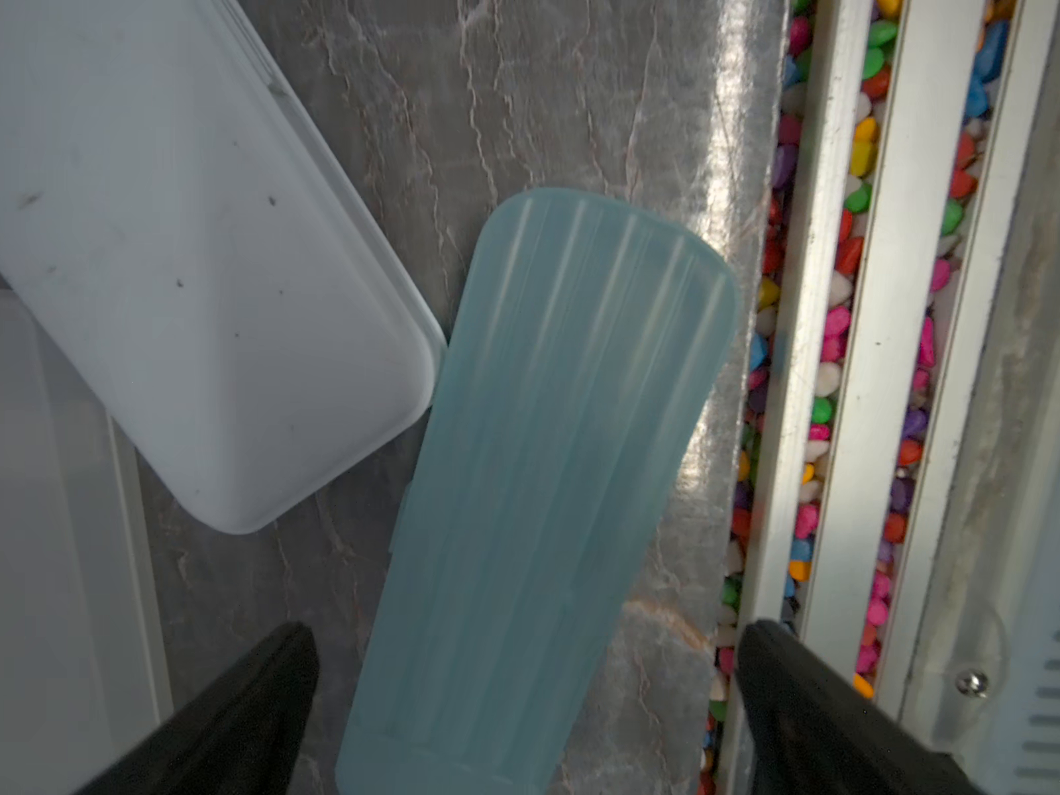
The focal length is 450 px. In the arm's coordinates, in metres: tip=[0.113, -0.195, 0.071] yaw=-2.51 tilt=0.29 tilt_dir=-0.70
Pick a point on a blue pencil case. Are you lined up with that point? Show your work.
Blue pencil case: pixel (564, 448)
Going straight down, the gripper lands at: (528, 534)
Gap right in the picture ≈ 0.011 m
Gap up in the picture ≈ 0.027 m
Picture right, in the arm's axes = (cos(yaw), sin(yaw)) = (cos(-2.51), sin(-2.51)) = (-0.807, -0.590)
Picture up, in the arm's axes = (-sin(yaw), cos(yaw)) = (0.590, -0.807)
Move = gap right × picture right + gap up × picture up = 0.011 × (-0.807, -0.590) + 0.027 × (0.590, -0.807) = (0.007, -0.028) m
Target = tip + move = (0.113, -0.195) + (0.007, -0.028) = (0.120, -0.223) m
Length of the move = √(0.007² + (-0.028)²) = 0.029 m
Lined up (within 0.02 m)? 0.029 ≥ 0.02, so no
